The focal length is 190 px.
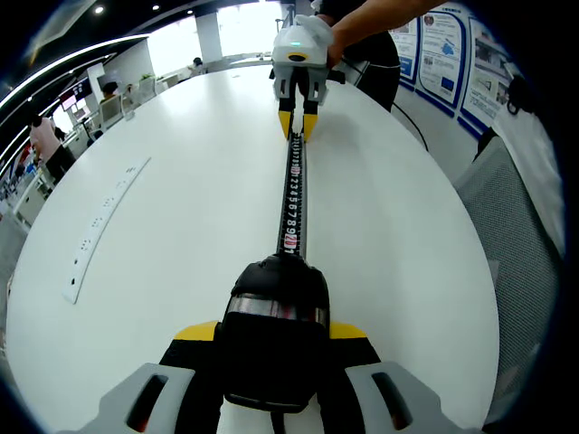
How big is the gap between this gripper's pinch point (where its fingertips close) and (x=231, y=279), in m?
0.07

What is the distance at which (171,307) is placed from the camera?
0.477 feet

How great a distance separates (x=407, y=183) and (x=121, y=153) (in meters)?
0.64

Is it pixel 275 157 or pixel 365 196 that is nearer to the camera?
pixel 365 196

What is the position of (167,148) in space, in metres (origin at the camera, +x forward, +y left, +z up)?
(0.317, 0.223, 0.165)

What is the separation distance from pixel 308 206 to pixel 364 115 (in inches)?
14.94

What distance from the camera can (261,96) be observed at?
488mm

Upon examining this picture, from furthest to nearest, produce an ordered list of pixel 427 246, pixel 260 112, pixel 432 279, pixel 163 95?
pixel 163 95, pixel 260 112, pixel 427 246, pixel 432 279

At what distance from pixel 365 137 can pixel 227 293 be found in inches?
13.82

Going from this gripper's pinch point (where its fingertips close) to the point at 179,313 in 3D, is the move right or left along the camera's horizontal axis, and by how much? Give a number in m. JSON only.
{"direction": "left", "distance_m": 0.091}

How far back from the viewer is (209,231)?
19.4 centimetres

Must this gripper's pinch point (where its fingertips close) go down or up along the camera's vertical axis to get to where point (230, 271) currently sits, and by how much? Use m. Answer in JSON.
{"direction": "up", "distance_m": 0.021}

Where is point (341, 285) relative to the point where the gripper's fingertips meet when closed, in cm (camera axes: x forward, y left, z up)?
(4.0, -5.2, 1.1)

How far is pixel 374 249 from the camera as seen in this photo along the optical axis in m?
0.17

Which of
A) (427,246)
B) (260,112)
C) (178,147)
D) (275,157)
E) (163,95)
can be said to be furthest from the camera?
(163,95)

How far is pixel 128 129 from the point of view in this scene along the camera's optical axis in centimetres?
48.0

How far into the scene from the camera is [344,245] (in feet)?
0.59

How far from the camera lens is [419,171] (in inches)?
10.04

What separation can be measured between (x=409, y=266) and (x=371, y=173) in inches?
5.77

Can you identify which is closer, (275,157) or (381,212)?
(381,212)

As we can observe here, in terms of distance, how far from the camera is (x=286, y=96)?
0.25m

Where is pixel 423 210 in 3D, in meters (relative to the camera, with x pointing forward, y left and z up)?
(0.204, -0.198, 0.027)

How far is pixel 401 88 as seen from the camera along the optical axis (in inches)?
43.66

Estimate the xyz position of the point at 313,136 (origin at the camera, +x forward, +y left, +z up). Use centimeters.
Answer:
(30.5, -6.3, 16.4)

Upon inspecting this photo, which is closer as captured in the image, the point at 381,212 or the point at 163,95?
the point at 381,212

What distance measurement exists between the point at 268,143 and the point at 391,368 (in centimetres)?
31.9

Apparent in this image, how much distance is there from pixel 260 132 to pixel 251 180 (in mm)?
143
